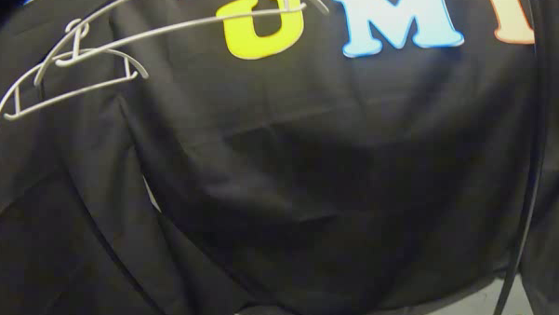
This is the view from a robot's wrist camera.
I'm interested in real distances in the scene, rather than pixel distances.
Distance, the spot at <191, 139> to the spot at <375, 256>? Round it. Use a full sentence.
The segment joining the spot at <191, 139> and the spot at <375, 256> has a length of 84 centimetres.

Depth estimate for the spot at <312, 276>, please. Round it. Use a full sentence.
Along the camera's viewing axis, the spot at <312, 276> is 105 centimetres out.

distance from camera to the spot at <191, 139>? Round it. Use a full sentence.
The range from the camera to the spot at <191, 139> is 109 centimetres.

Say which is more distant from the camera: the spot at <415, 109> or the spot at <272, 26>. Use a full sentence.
Depth comparison of the spot at <415, 109> and the spot at <272, 26>: the farther is the spot at <272, 26>.

